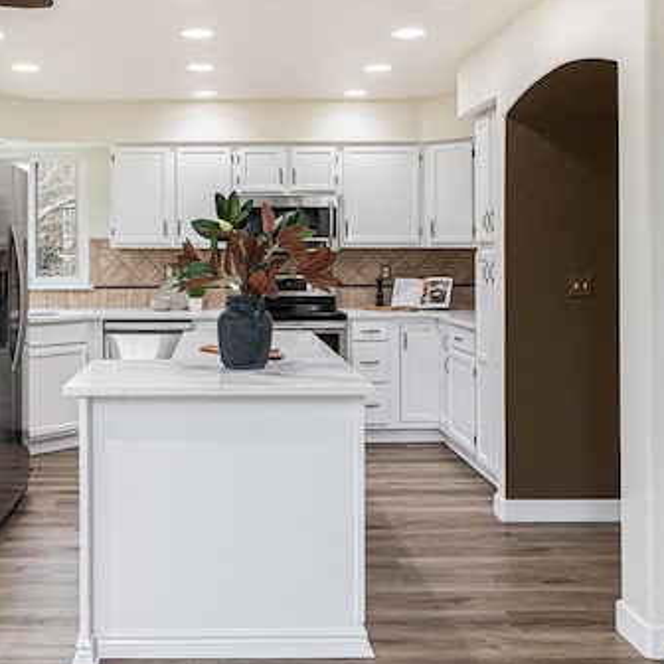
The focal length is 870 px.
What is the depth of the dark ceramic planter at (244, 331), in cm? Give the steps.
Edges: (244, 293), (244, 370)
Actual size ≈ 25.7 cm
Apparent size = 370 - 293 = 77 px
Depth = focal length * actual size / apparent size = 870 * 25.7 / 77 = 290.4 cm
